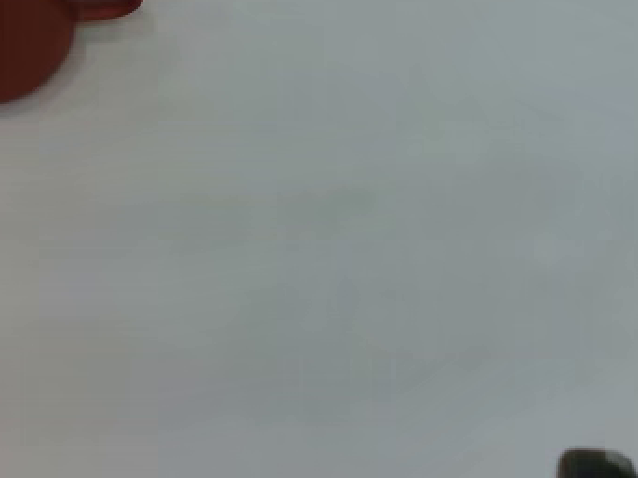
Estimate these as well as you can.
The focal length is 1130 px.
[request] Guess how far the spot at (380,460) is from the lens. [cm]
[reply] approximately 45.3 cm
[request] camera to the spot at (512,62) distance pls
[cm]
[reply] approximately 55.6 cm
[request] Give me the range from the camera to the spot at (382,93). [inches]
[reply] approximately 21.4 in
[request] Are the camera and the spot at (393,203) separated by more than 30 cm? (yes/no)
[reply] yes
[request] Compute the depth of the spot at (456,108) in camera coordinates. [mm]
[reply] approximately 541 mm
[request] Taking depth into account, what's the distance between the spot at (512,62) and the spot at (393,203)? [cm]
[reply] approximately 10.5 cm
